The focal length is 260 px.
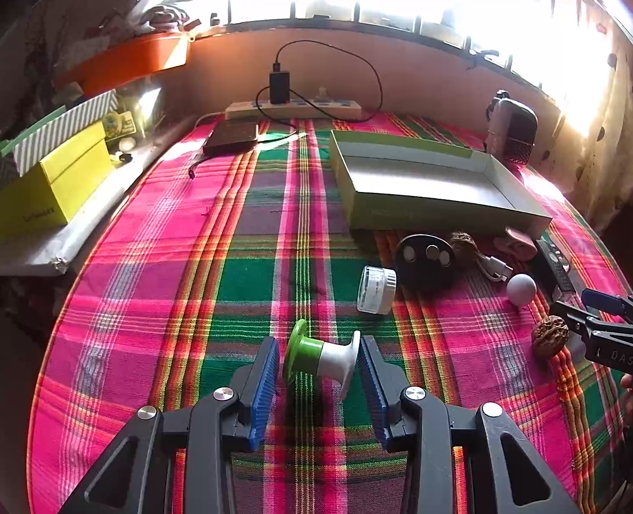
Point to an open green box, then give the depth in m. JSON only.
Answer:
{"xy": [424, 209], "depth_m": 0.196}

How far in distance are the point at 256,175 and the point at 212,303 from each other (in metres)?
0.165

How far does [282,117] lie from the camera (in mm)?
438

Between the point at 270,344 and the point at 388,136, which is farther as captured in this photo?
the point at 388,136

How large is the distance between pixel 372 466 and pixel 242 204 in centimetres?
22.4

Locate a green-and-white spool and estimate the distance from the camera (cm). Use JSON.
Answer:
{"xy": [319, 359], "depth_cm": 10.8}

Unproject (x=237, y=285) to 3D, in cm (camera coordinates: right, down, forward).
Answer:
(-5.2, 1.9, 16.8)

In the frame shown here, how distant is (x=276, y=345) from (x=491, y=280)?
0.175m

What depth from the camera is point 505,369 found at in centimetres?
12.6

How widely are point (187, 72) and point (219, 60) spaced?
0.078 meters

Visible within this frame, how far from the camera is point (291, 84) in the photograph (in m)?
0.497

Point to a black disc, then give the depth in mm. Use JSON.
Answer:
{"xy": [427, 260], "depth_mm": 165}

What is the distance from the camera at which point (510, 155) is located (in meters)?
0.354

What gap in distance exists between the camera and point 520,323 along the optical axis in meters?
0.151

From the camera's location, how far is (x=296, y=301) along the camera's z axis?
0.161 metres

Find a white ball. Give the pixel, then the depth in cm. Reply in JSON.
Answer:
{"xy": [521, 289], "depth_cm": 15.2}

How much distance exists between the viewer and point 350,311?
0.157 meters

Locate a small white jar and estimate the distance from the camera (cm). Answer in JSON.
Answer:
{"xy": [376, 289], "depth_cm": 14.1}

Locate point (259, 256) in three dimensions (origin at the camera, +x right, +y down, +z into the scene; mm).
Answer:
(-41, -1, 187)

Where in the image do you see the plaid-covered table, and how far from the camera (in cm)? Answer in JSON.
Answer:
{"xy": [189, 285], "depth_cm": 16.6}

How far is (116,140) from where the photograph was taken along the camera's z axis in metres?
0.369

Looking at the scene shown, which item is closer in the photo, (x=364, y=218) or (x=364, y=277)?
(x=364, y=277)

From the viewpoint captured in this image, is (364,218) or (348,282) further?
(364,218)
